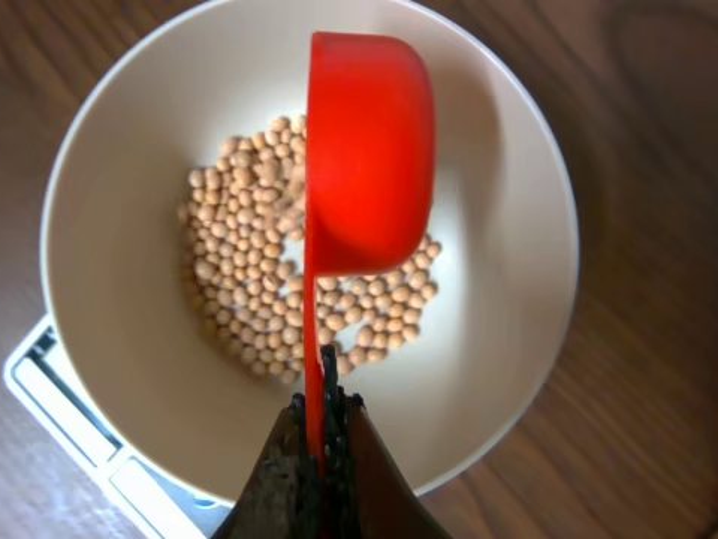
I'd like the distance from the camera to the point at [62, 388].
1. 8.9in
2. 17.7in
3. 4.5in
1. 8.9in
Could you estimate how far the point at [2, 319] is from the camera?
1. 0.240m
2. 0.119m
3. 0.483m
1. 0.240m
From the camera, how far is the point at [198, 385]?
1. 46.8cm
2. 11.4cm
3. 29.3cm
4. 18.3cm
4. 18.3cm
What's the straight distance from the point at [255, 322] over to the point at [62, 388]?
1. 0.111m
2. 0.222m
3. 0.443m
1. 0.111m
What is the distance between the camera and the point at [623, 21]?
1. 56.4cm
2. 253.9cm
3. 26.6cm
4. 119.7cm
3. 26.6cm
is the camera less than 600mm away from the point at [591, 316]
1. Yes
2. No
1. Yes
